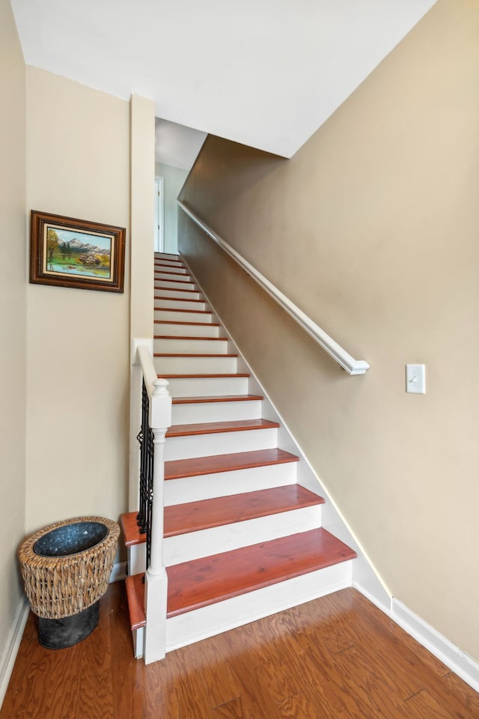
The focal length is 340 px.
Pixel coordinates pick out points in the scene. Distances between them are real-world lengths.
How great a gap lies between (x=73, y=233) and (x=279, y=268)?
123 cm

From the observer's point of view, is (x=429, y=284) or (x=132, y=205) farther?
(x=132, y=205)

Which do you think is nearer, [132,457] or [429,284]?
[429,284]

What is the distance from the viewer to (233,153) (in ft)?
9.82

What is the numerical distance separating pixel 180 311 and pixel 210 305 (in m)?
0.41

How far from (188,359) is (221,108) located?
1.56 meters

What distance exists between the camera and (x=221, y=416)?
228 cm

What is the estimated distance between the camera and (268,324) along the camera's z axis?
238 centimetres

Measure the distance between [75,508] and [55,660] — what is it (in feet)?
1.78

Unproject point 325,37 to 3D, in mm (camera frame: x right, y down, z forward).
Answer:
(337, -1268, 1340)

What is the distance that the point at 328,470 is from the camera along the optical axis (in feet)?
5.88

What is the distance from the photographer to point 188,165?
4.89m

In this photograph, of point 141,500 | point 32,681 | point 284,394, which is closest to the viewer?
point 32,681

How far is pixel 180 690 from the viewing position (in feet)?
3.63

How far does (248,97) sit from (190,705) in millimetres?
2403

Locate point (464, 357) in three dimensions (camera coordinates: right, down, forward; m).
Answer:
(0.76, -0.01, 1.15)

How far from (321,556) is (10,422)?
1426mm

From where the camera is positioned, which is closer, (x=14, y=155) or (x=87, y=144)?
(x=14, y=155)

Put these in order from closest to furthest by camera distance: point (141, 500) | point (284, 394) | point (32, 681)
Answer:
point (32, 681)
point (141, 500)
point (284, 394)

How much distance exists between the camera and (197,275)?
4074mm

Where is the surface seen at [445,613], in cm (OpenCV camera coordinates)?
(74, 91, 123)

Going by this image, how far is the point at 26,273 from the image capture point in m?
1.47

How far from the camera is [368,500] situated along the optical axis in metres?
1.54
